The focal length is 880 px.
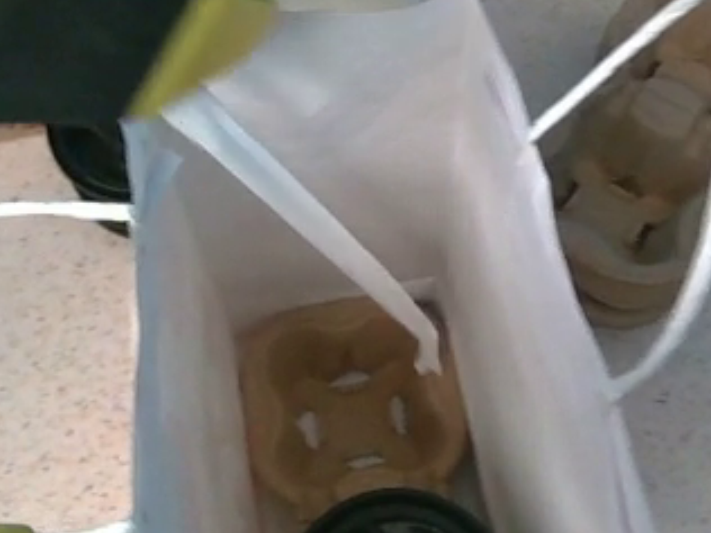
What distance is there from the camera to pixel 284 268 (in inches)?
16.50

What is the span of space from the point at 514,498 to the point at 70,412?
0.255m

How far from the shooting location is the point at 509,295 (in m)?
0.286

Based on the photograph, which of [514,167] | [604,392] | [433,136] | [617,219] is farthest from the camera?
[617,219]

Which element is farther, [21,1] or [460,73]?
[460,73]

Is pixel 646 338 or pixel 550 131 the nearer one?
pixel 550 131

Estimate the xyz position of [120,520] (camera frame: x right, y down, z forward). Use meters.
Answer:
(-0.117, 0.128, 0.455)

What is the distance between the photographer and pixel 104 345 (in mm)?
503

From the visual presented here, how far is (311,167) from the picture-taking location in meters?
0.327

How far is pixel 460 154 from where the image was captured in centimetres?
32.2

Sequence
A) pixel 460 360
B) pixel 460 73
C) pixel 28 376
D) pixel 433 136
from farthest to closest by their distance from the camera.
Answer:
1. pixel 28 376
2. pixel 460 360
3. pixel 433 136
4. pixel 460 73

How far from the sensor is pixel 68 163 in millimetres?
488

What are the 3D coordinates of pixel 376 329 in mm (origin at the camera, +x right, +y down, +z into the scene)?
(12, 32, 456)

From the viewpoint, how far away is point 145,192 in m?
0.240

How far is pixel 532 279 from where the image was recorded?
0.252 meters

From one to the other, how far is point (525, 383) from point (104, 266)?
1.030 feet

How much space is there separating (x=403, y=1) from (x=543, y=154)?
10.9 centimetres

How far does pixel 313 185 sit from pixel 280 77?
0.205ft

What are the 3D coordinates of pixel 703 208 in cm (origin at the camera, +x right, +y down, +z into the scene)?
(17.0, -2.9, 41.9)

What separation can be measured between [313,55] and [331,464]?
24.9 centimetres

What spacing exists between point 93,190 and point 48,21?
13.60 inches

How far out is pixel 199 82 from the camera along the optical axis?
18.2cm

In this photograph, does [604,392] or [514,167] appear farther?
[514,167]
